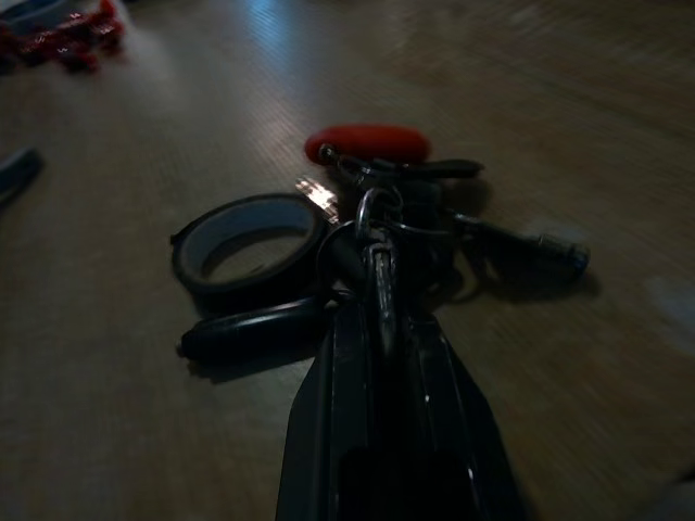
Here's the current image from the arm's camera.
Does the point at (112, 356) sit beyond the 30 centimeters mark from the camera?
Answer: no
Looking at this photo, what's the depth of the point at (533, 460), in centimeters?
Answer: 8.9 centimeters
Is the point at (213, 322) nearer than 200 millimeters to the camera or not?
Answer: yes
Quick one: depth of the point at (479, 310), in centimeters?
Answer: 11.8 centimeters
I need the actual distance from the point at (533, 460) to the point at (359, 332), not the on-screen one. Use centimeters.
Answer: 4.5 centimeters
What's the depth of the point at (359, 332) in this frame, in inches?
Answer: 3.4 inches
